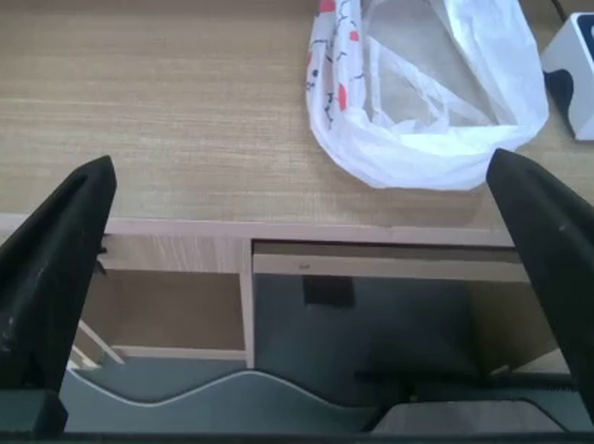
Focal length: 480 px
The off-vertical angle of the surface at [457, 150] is 25°.
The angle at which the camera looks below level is 60°.
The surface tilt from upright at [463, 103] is 74°.
